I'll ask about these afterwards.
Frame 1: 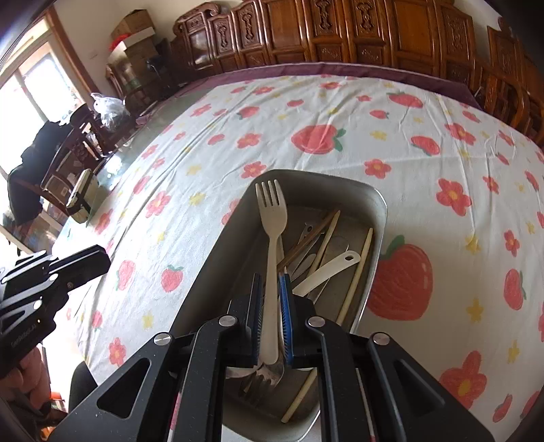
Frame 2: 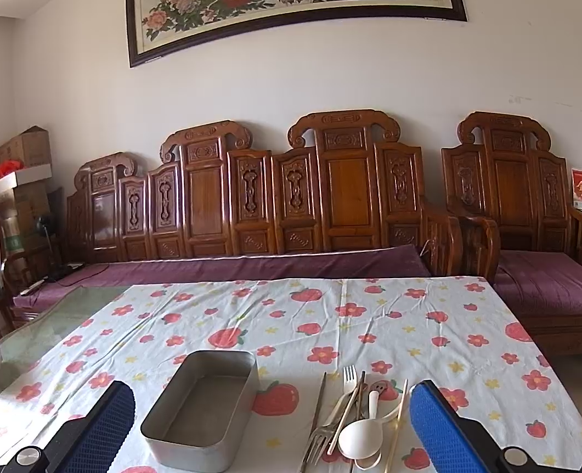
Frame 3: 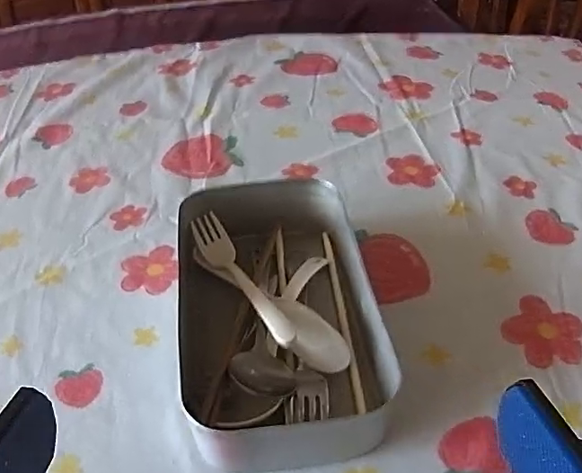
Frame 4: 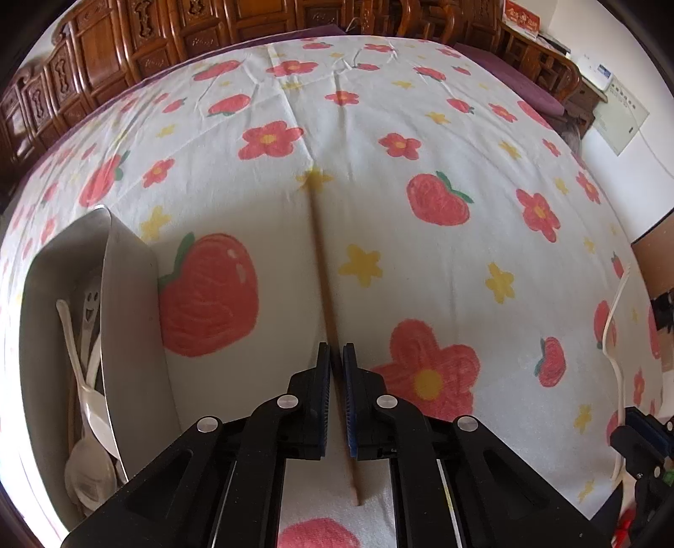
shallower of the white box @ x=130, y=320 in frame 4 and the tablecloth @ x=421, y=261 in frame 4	The white box
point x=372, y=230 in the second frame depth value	150.3 centimetres
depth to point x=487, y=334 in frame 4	13.4 centimetres
